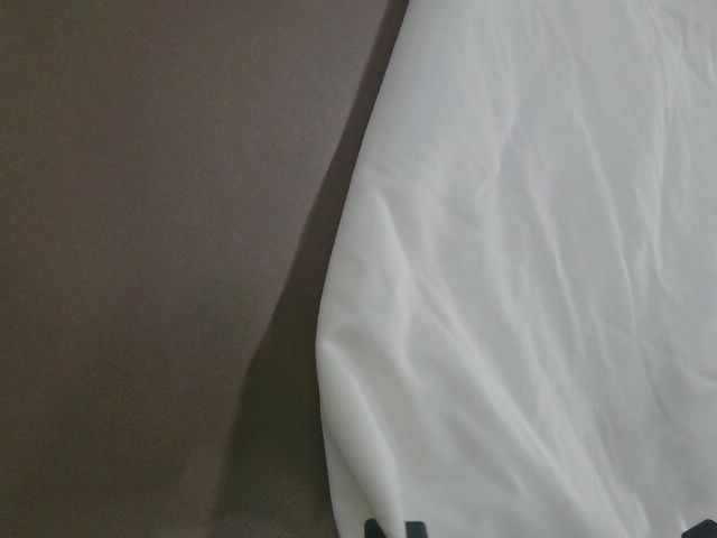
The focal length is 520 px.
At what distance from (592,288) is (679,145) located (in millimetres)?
153

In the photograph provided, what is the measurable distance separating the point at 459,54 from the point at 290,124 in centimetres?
9.4

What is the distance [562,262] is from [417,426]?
0.12 meters

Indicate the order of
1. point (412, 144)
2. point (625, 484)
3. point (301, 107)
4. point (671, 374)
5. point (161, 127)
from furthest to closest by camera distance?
point (671, 374) > point (625, 484) > point (412, 144) > point (301, 107) > point (161, 127)

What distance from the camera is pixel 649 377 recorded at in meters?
0.29

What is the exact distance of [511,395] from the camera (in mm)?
218

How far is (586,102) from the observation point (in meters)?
0.28

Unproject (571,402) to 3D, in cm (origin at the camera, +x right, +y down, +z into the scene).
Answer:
(9.9, 6.1, 24.3)

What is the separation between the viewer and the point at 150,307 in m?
0.14

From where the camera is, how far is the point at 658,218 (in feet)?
1.02

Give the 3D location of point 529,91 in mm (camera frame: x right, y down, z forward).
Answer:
(82, -87, 250)

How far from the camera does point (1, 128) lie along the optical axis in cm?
12.9

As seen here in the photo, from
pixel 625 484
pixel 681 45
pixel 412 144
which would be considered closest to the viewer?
pixel 412 144

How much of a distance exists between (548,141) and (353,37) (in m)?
0.11

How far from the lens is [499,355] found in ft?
0.71

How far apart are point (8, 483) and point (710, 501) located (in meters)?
0.36

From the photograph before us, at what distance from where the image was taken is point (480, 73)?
232mm

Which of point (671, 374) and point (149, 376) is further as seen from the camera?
point (671, 374)

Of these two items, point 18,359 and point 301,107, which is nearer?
point 18,359

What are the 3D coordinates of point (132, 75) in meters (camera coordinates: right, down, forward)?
(-0.065, -0.056, 0.149)

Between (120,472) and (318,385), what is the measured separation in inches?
2.43

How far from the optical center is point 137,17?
152mm
